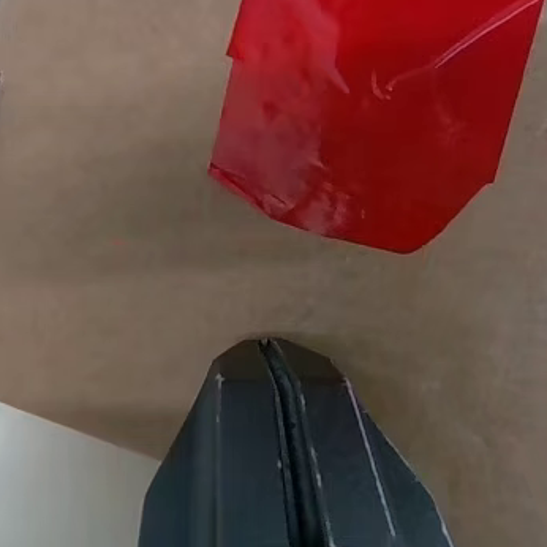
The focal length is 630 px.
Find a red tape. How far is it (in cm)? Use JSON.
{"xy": [380, 60], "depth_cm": 8.4}
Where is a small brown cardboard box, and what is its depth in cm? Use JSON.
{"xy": [538, 356], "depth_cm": 8.6}
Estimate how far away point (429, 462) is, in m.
0.09
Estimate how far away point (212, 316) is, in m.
0.10
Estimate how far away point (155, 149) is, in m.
0.10
